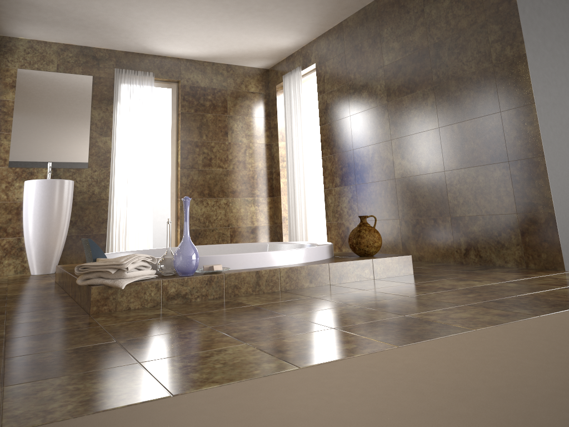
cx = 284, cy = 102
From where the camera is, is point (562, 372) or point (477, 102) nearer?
point (562, 372)

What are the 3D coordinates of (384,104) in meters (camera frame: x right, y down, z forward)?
(0.95, 0.02, 4.57)

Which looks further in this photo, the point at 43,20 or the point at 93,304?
the point at 43,20

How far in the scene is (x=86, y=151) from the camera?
5.37 metres

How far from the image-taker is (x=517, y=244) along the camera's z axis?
10.7 ft

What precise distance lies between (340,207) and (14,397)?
13.6 feet

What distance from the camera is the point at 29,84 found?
17.2 ft

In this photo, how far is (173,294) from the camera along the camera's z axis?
241 cm

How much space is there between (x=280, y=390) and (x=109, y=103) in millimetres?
5015

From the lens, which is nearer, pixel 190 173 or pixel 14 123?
pixel 14 123

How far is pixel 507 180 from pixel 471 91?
72cm

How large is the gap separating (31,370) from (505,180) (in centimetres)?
305

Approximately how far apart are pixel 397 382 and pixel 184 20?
4457 mm

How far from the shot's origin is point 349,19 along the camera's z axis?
17.0 feet

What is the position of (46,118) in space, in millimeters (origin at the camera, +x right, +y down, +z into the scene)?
(-2598, 166, 5253)

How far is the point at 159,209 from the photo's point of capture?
813 cm

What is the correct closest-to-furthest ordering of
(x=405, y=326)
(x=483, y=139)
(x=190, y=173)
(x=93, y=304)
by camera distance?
(x=405, y=326) < (x=93, y=304) < (x=483, y=139) < (x=190, y=173)

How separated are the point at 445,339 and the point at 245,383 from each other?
67 cm

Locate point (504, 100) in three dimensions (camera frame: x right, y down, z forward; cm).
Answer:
(157, -2, 344)

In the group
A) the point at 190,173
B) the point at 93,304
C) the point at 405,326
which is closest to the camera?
the point at 405,326

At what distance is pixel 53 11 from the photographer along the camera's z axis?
474 cm

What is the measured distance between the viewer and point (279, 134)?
21.0 feet

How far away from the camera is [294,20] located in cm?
523
